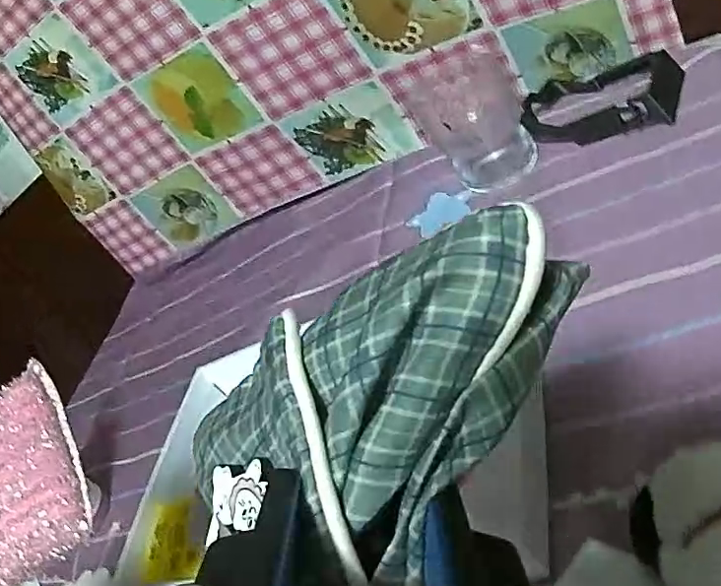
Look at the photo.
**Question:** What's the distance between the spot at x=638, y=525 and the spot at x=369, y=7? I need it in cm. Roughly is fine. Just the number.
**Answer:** 47

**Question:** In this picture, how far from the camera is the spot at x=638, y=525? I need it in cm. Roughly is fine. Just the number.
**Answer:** 21

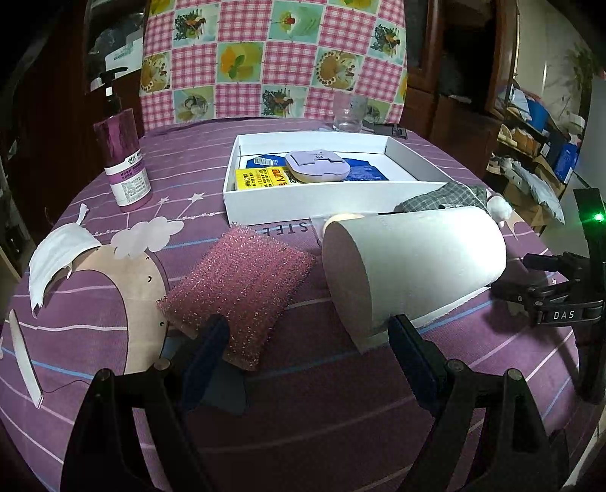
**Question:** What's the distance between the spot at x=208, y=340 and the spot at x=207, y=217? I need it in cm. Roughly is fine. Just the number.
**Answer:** 17

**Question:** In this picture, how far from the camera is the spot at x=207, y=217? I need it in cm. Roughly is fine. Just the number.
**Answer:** 23

